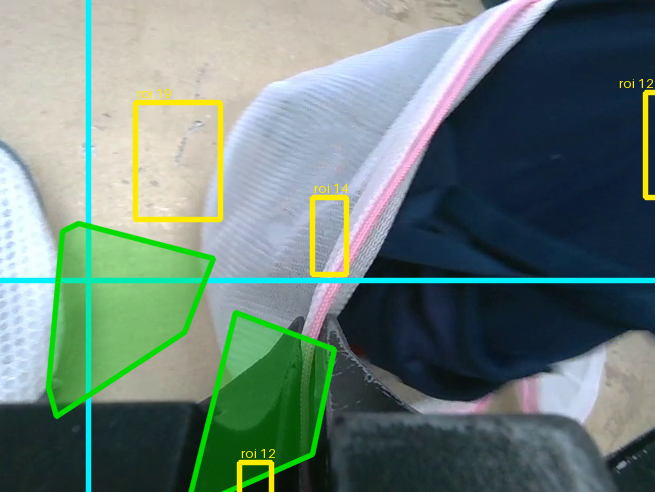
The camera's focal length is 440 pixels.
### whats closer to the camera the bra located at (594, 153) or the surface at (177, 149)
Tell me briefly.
The bra located at (594, 153).

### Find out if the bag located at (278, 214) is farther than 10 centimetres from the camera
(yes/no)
Yes.

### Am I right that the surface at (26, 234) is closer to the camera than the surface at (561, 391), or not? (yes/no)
Yes.

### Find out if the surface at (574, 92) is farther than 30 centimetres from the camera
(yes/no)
No.

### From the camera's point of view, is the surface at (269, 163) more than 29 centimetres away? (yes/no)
No.

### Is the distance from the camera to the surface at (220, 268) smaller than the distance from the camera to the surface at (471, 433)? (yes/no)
No.

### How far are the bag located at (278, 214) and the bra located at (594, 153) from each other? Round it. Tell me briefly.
Straight line: 11 centimetres.

